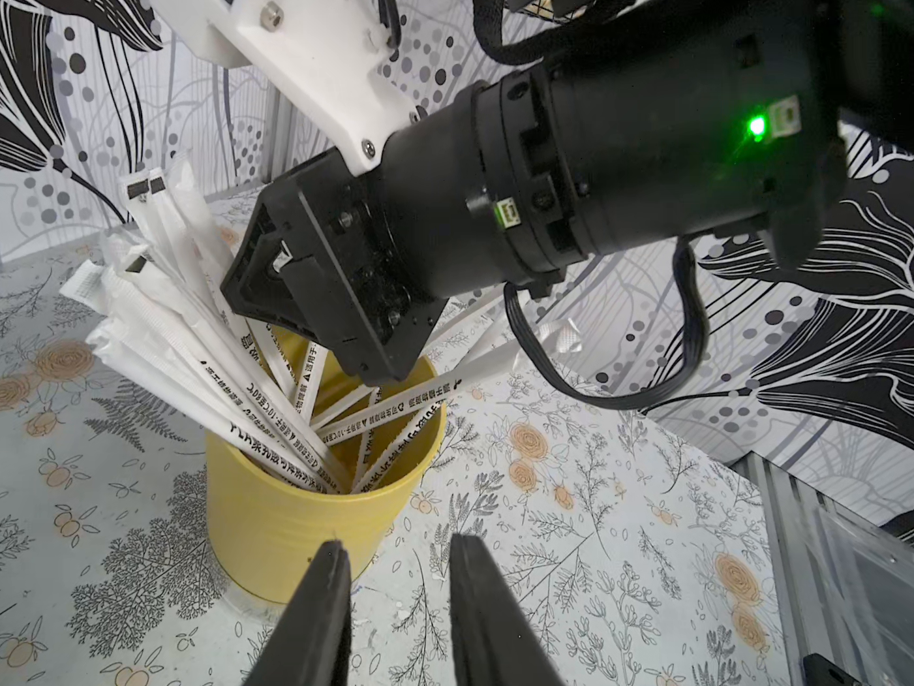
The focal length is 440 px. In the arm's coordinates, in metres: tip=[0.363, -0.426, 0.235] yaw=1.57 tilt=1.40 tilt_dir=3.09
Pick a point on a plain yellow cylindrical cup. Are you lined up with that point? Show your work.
Plain yellow cylindrical cup: at (271, 522)
Going straight down, the gripper lands: below the picture
Error right in the picture ≈ -0.025 m
Error up in the picture ≈ 0.052 m
Picture right, in the arm's axes = (cos(yaw), sin(yaw)) = (cos(1.57), sin(1.57)) = (0.001, 1.000)
Picture up, in the arm's axes = (-sin(yaw), cos(yaw)) = (-1.000, 0.001)
Move = error right · picture right + error up · picture up = -0.025 · (0.001, 1.000) + 0.052 · (-1.000, 0.001) = (-0.052, -0.025) m
Target = tip + move = (0.363, -0.426) + (-0.052, -0.025) = (0.311, -0.451) m
Distance to move = √((-0.052)² + (-0.025)²) = 0.058 m
Lined up (within 0.02 m)? 0.058 ≥ 0.02, so no
